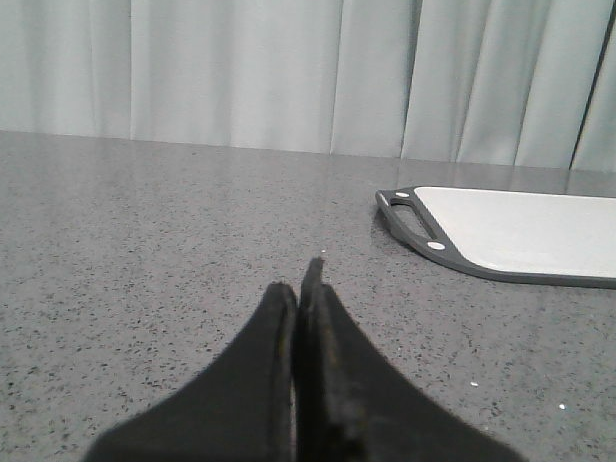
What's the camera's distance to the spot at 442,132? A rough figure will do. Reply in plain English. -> Roughly 77 centimeters.
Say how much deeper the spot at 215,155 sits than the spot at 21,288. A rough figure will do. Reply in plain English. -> By about 39 centimeters.
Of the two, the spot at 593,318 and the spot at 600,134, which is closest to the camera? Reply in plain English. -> The spot at 593,318 is nearer the lens.
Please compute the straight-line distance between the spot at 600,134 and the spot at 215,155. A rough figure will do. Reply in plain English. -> They're about 61 centimeters apart.
